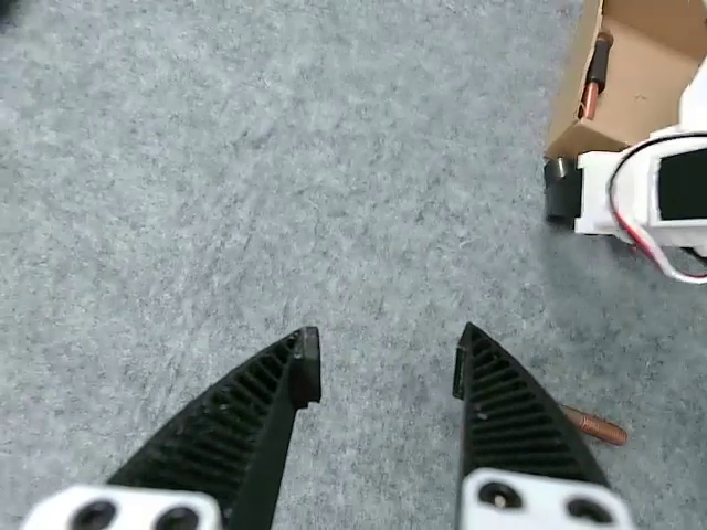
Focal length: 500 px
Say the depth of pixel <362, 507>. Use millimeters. 247 millimeters
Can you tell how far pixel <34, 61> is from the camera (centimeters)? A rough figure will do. 30 centimeters
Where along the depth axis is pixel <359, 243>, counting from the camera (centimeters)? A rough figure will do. 29 centimeters
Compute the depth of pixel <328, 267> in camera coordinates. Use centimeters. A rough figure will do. 28 centimeters
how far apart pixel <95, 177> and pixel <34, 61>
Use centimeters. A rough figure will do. 9 centimeters
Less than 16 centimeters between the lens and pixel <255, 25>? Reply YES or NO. NO
